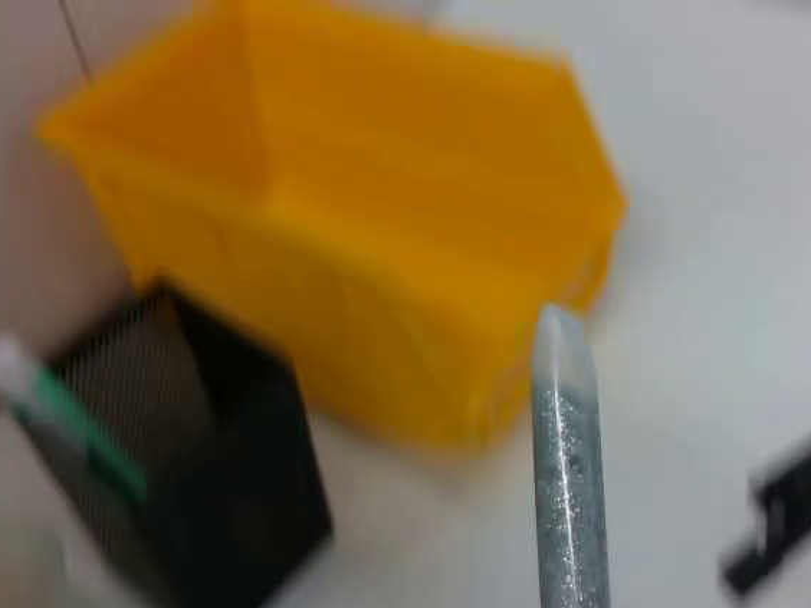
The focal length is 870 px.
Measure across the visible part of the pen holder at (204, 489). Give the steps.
True size: about 12.8 cm
Opposite edges: (76, 343), (299, 565)
Size in pixels = sqrt((299 - 76)^2 + (565 - 343)^2) = 315 px
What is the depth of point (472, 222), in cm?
44.8
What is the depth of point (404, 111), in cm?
42.9
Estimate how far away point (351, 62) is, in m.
0.429
